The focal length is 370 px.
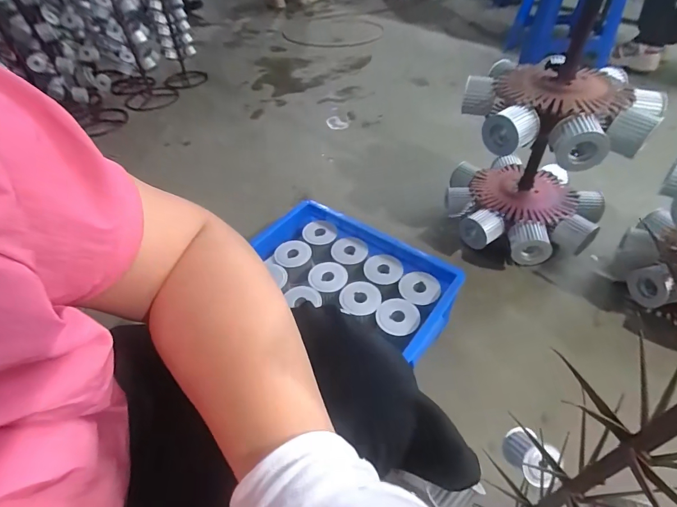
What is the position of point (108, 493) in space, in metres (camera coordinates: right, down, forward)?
(-0.127, 0.133, 0.206)

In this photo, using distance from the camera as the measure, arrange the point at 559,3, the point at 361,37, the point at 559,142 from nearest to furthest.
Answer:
1. the point at 559,142
2. the point at 559,3
3. the point at 361,37

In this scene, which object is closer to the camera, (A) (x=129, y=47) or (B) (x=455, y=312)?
(B) (x=455, y=312)

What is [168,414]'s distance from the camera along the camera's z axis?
0.983 feet

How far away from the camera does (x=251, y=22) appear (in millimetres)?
2177

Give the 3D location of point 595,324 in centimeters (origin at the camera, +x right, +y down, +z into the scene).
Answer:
(51.4, 14.2, 74.9)

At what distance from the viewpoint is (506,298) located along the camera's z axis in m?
0.845

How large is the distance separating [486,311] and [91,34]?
1736 mm

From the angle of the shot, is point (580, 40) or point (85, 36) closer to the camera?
point (580, 40)

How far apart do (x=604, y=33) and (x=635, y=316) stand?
1.230 m

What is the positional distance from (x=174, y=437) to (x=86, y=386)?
14.7 centimetres

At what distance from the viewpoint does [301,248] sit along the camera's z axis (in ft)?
2.625

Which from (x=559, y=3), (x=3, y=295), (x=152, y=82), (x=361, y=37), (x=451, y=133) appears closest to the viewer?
(x=3, y=295)

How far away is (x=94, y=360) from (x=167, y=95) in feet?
5.631

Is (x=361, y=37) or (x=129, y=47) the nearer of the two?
(x=129, y=47)

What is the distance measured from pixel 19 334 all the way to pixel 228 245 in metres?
0.137

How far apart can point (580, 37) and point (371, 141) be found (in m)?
0.706

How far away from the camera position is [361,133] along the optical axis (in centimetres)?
135.8

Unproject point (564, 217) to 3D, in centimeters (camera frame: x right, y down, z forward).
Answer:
(47.8, -7.7, 79.4)

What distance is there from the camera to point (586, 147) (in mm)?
604

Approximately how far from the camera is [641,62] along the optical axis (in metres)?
1.413

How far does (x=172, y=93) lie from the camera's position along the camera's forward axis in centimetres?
162.5

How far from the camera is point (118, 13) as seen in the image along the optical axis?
1.326m
